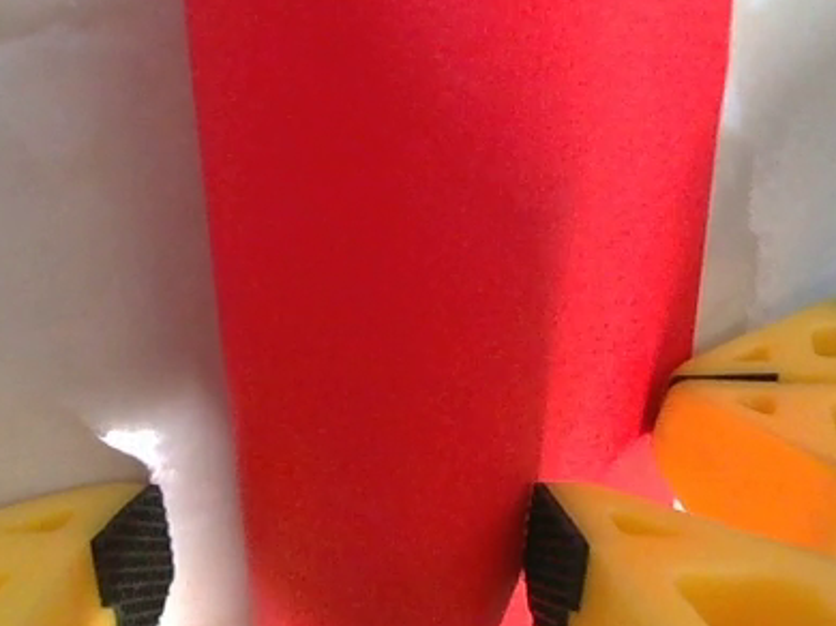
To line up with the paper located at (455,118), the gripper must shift right.
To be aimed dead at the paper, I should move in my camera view up.
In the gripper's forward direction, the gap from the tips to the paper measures 1.9 centimetres.
